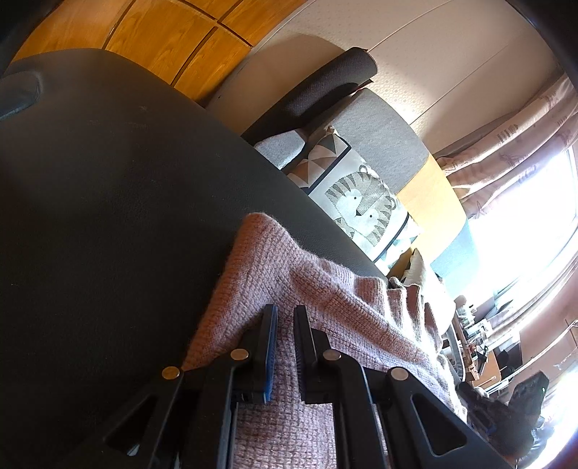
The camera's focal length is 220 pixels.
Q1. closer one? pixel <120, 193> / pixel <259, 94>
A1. pixel <120, 193>

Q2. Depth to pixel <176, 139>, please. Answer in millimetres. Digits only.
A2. 181

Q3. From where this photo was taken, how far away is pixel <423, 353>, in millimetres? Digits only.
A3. 197

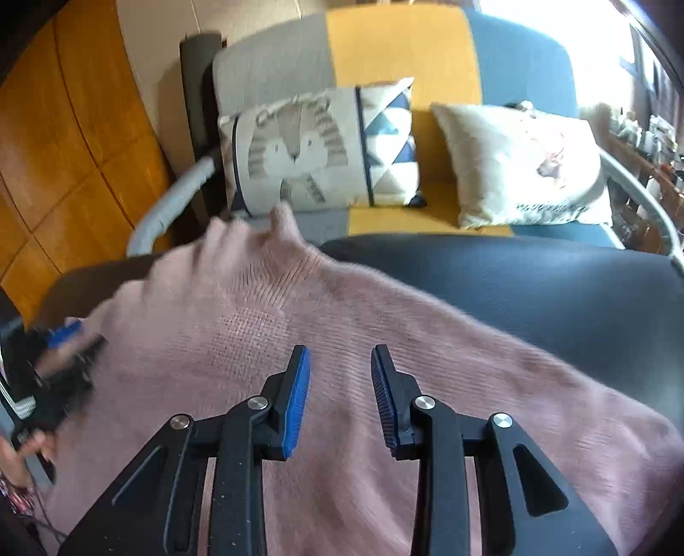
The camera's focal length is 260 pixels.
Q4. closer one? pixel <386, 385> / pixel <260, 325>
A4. pixel <386, 385>

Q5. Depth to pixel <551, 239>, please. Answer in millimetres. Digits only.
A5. 209

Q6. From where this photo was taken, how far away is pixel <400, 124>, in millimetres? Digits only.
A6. 508

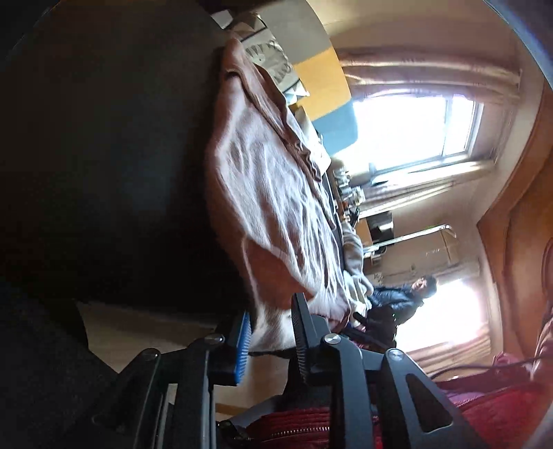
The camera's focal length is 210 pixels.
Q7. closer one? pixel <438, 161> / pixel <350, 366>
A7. pixel <350, 366>

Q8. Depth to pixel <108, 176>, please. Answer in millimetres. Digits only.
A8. 86

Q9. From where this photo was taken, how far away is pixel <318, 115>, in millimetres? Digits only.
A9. 1064

